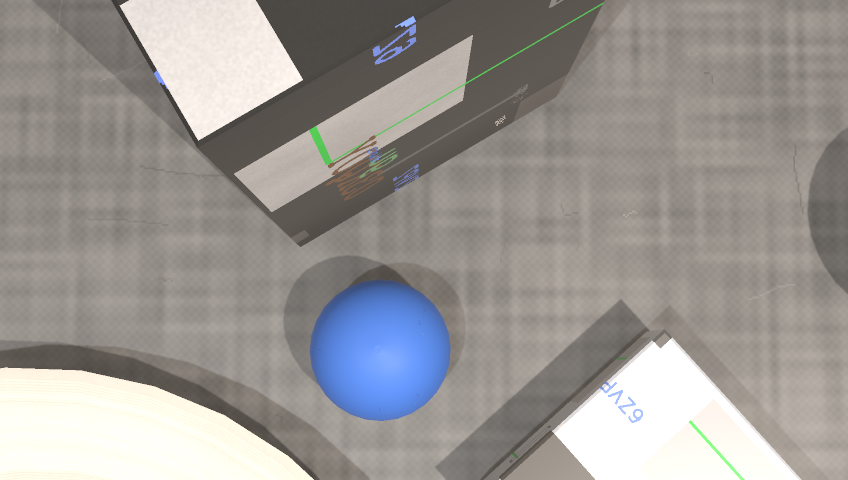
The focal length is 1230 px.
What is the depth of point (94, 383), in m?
0.34
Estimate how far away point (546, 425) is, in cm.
35.8
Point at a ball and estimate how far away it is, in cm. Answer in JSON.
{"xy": [380, 350], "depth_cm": 32.8}
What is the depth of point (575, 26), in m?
0.28
